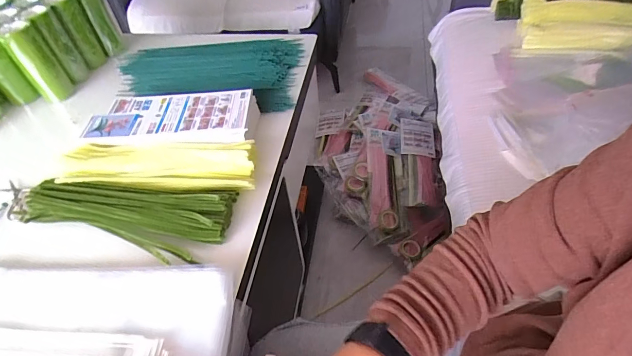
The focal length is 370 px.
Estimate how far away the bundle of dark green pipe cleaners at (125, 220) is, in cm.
52.1
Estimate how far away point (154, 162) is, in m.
0.568
